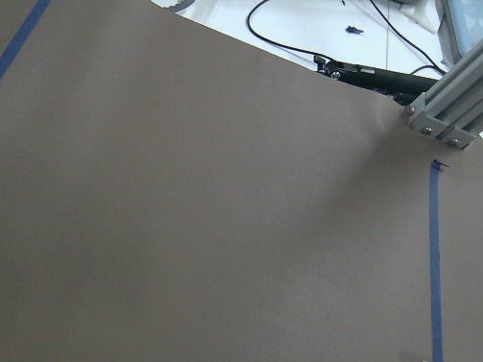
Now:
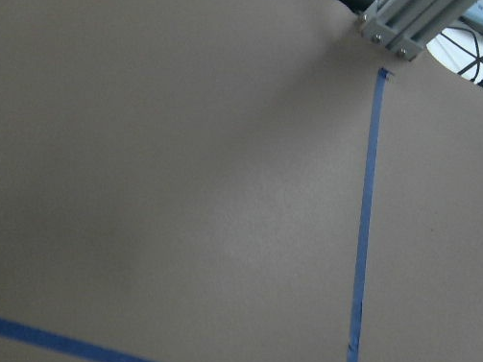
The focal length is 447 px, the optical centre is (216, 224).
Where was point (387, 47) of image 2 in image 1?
[437, 137]
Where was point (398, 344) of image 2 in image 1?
out of view
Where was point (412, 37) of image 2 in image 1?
[464, 128]
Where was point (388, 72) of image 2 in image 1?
[441, 164]
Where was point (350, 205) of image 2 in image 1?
[418, 313]
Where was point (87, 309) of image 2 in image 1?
out of view
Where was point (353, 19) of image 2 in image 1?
[400, 112]
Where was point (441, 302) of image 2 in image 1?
out of view
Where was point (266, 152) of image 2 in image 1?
[327, 262]
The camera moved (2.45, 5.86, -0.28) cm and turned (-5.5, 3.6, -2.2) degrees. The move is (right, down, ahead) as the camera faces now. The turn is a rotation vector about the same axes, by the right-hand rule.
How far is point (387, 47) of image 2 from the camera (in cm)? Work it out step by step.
Match in image 1: (437, 137)
Lens distortion: small
Without the rotation = (437, 137) rotated by (5.5, -3.6, 2.2) degrees = (411, 103)
Disparity in y = 103 - 47 = 56 px
Pixels from centre = 103 - 224 = -121 px
Depth = (focal length · move down - pixels from centre · move ahead) / disparity = (447 · 5.86 - (-121) · (-0.28)) / 56 = (2619.42 - 33.88) / 56 = 2585.54 / 56 = 46.2 cm
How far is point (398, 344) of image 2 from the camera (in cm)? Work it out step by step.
Match in image 1: out of view, so can't triangulate
Depth ≈ 35.1 cm
